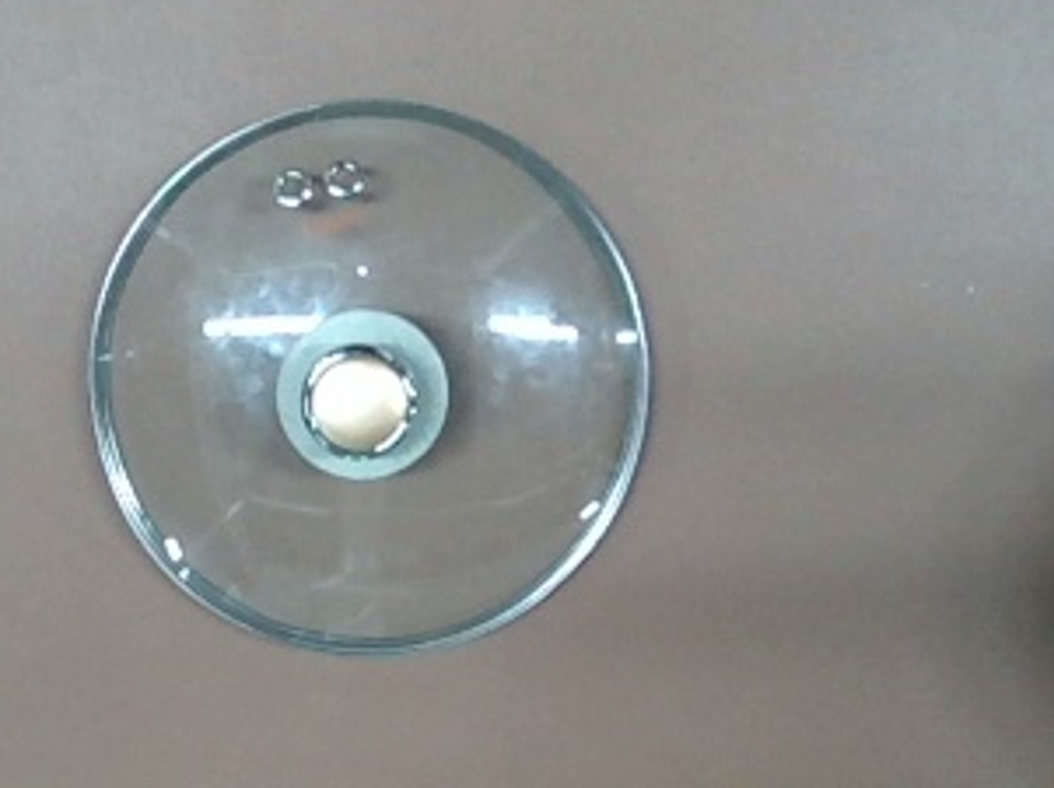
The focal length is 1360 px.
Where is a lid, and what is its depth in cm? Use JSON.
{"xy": [372, 372], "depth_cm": 53.0}
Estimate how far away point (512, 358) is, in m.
0.584
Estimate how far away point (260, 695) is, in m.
0.622
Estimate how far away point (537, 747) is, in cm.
62.1
